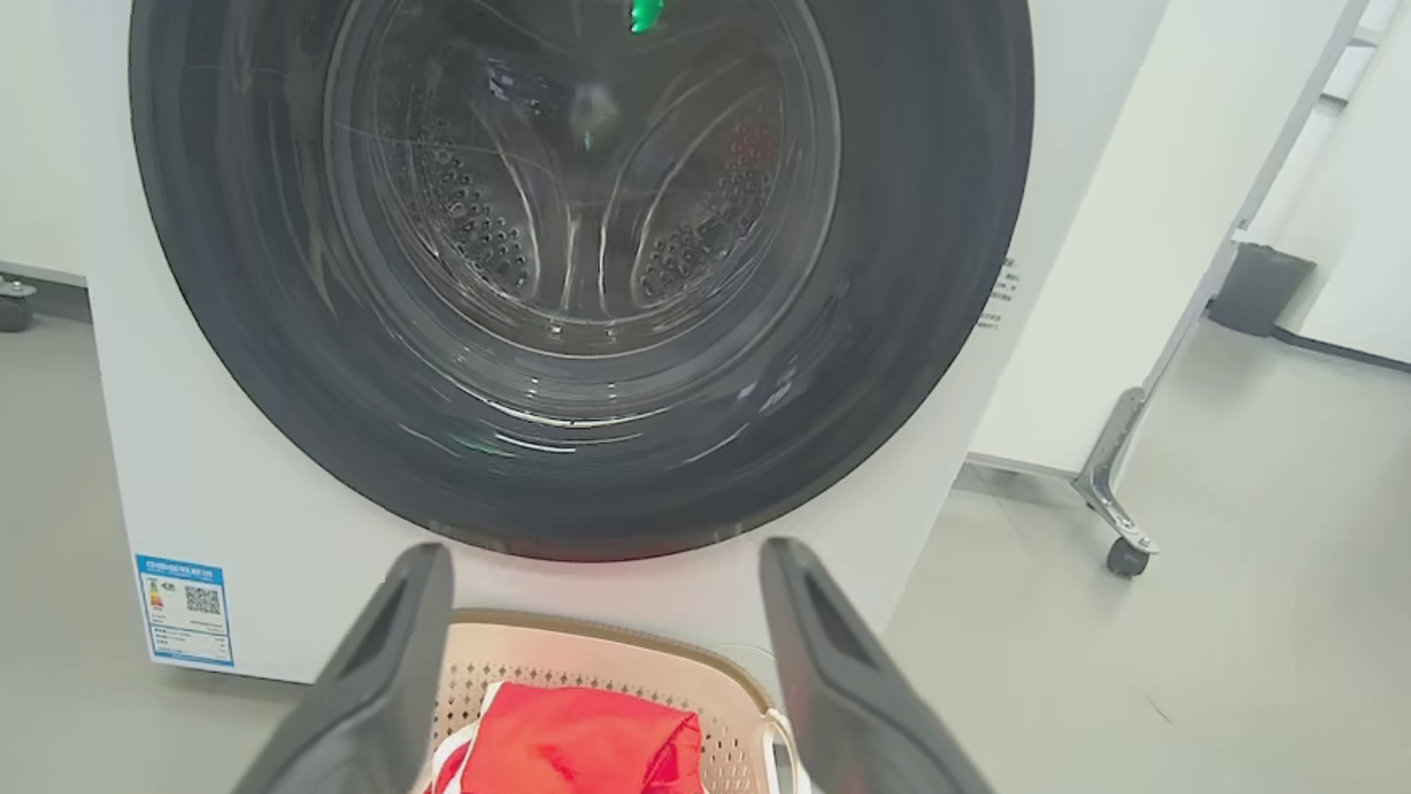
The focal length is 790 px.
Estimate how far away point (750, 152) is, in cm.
44.8
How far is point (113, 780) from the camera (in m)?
0.519
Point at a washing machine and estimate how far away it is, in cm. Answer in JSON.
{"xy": [587, 152], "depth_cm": 45.9}
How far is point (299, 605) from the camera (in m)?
0.580
